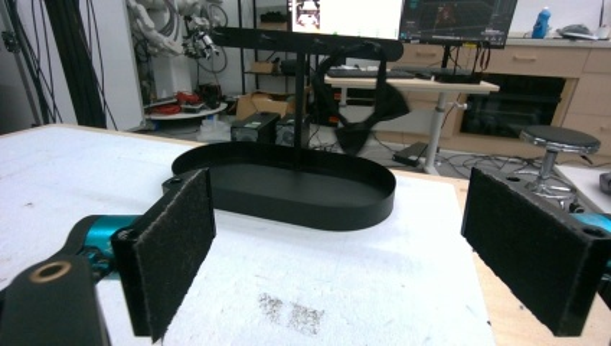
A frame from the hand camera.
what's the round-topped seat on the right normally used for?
It's a stool, used for sitting on at a desk or bench.

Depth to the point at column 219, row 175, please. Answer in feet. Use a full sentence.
The point at column 219, row 175 has a depth from the camera of 1.5 feet.

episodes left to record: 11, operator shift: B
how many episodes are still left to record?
There are 11 episodes left to record.

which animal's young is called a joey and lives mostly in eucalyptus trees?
Koala

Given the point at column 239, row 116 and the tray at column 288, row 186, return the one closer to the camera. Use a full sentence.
In the depth comparison of the point at column 239, row 116 and the tray at column 288, row 186, the closer one is the tray at column 288, row 186.

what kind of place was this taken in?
A robotics lab or workshop

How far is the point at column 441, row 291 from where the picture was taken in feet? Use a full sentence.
The estimated depth of the point at column 441, row 291 from the camera is 0.9 feet.

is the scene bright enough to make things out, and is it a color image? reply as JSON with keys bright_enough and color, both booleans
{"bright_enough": true, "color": true}

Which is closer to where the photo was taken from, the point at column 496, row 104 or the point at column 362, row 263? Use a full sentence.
The nearer to the camera, of the point at column 496, row 104 and the point at column 362, row 263, is the point at column 362, row 263.

